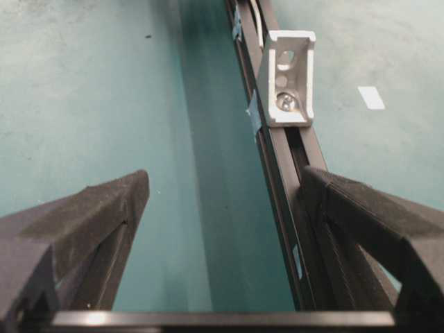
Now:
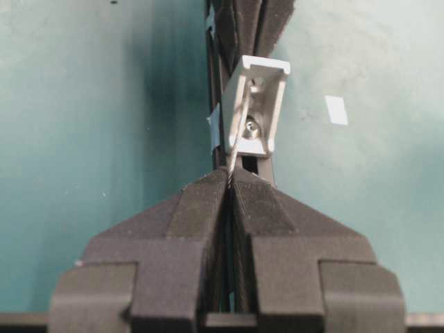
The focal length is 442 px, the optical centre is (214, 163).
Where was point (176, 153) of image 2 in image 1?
[222, 150]
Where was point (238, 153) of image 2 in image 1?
[280, 124]
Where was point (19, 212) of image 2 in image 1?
hidden
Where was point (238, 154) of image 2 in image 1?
[280, 125]
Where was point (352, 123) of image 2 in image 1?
[389, 106]
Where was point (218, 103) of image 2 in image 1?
[254, 90]
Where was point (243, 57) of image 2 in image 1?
[270, 32]
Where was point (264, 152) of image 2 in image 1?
[305, 120]
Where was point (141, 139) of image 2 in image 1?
[188, 142]
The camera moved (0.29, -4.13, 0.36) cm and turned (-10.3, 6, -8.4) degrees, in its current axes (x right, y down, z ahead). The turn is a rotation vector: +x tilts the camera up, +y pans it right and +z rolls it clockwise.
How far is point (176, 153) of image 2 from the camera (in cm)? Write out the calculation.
Match in image 1: (222, 150)
Lens distortion: small
With the camera's turn undone = (222, 150) rotated by (10.3, -6, 8.4) degrees = (183, 67)
Disparity in y = 67 − 153 = -86 px
Pixels from centre = 67 − 163 = -96 px
Depth = (focal length × move down − pixels from centre × move ahead) ÷ disparity = (442 × (-4.13) − (-96) × 0.36) ÷ (-86) = (-1825.46 − (-34.56)) ÷ (-86) = -1790.9 ÷ (-86) = 20.8 cm
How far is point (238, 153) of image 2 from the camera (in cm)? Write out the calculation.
Match in image 1: (280, 124)
Lens distortion: small
With the camera's turn undone = (280, 124) rotated by (10.3, -6, 8.4) degrees = (246, 50)
Disparity in y = 50 − 153 = -103 px
Pixels from centre = 50 − 163 = -113 px
Depth = (focal length × move down − pixels from centre × move ahead) ÷ disparity = (442 × (-4.13) − (-113) × 0.36) ÷ (-103) = (-1825.46 − (-40.68)) ÷ (-103) = -1784.78 ÷ (-103) = 17.3 cm
